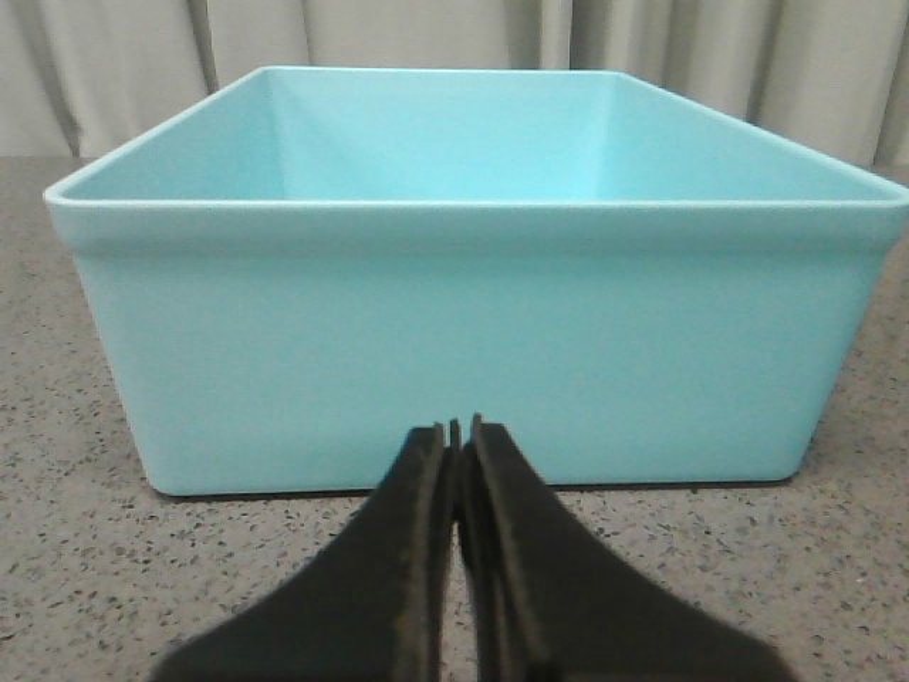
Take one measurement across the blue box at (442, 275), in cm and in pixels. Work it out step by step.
Physical size ≈ 22.1 cm
Edges: (83, 285), (881, 265)
Size in the image = √((881 − 83)² + (285 − 265)²) = 798 px
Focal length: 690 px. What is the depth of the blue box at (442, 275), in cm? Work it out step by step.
Depth = focal length × physical size ÷ size in the image = 690 × 22.1 ÷ 798 = 19.1 cm
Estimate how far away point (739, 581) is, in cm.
20.2
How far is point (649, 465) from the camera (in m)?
0.23
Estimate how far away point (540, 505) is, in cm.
9.0
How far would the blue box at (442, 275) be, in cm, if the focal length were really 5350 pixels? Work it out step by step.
Depth = focal length × physical size ÷ size in the image = 5350 × 22.1 ÷ 798 = 148.2 cm
